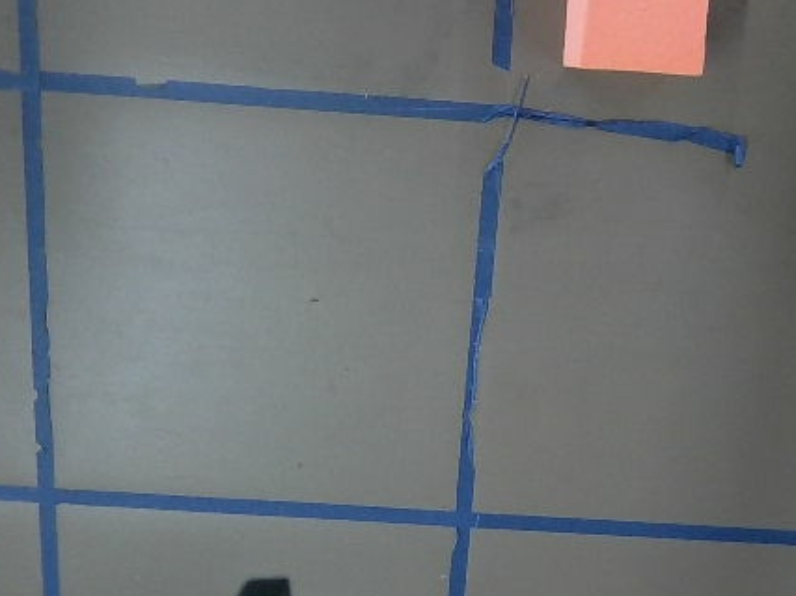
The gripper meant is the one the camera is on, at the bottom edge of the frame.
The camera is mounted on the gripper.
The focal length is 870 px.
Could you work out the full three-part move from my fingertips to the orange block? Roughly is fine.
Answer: 5 centimeters right; 16 centimeters up; 25 centimeters forward
